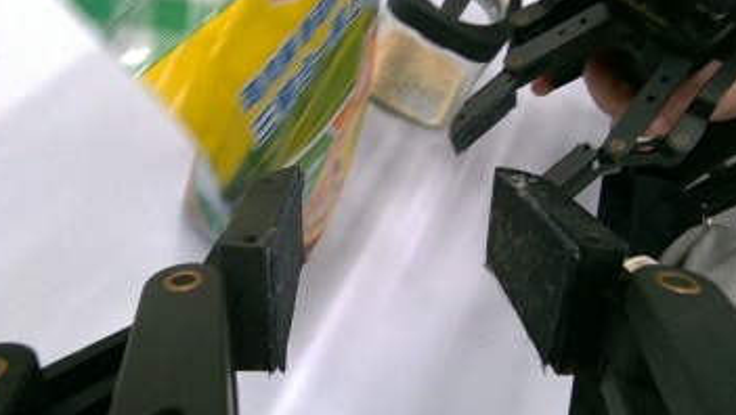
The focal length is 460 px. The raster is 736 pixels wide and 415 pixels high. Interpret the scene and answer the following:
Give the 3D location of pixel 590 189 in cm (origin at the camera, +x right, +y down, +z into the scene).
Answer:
(16.2, -1.3, 33.7)

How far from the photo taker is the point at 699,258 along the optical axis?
0.34 metres

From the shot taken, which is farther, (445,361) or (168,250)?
(445,361)

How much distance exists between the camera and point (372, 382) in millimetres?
225

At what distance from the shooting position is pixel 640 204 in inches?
14.28

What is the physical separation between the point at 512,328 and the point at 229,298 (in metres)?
0.22

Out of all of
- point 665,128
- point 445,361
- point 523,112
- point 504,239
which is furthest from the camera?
point 523,112

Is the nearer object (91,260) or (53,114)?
(91,260)

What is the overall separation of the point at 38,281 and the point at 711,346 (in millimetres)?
236

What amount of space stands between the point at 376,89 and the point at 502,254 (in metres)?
0.22

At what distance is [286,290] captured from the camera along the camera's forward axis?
0.290 feet

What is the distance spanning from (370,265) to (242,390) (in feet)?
0.30

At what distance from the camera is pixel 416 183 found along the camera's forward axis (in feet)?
0.96

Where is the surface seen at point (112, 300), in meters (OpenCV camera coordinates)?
(-0.117, 0.043, 0.203)

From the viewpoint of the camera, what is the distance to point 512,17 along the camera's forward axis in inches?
8.81

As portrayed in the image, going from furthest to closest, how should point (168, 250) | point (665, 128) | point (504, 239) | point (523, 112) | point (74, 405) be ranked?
1. point (523, 112)
2. point (168, 250)
3. point (665, 128)
4. point (504, 239)
5. point (74, 405)

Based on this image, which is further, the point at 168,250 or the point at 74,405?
the point at 168,250

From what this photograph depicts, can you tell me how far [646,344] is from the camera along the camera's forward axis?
0.208 feet

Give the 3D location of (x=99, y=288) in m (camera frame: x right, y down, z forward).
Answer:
(-0.124, 0.037, 0.204)

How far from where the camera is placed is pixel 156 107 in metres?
0.26

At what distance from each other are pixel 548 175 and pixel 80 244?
22.1 centimetres

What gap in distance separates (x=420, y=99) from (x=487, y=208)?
0.09 meters

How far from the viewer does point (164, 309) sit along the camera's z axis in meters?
0.06
